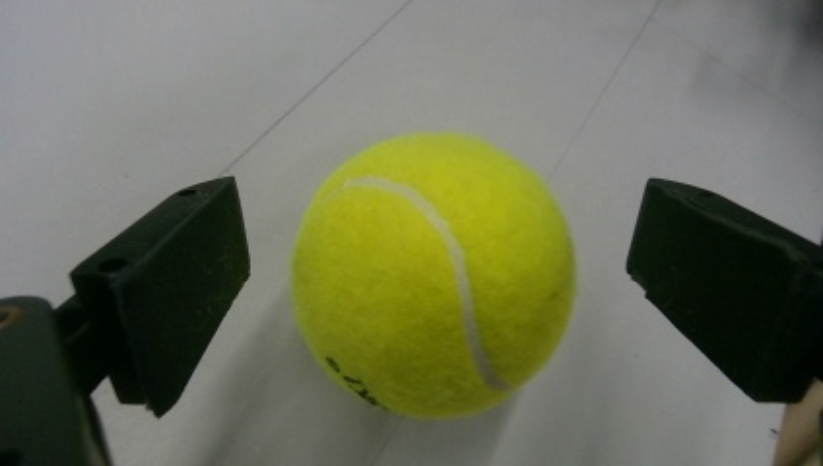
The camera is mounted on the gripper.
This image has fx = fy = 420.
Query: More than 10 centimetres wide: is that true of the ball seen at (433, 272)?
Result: no
